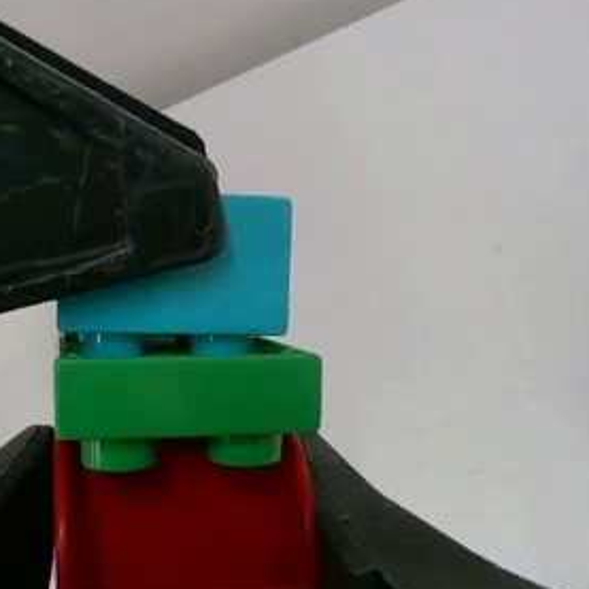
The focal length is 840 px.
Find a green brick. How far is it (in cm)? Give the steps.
Position in the image: (169, 394)
Endpoints: (55, 391), (319, 388)
Apparent span = √((319 - 55)² + (391 - 388)²) = 264 px
Real span ≈ 3.4 cm
Distance from the camera = focal length · real span / apparent span = 840 · 3.4 / 264 = 10.8 cm
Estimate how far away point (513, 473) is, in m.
0.39
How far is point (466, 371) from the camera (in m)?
0.43
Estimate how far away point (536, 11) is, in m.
0.55
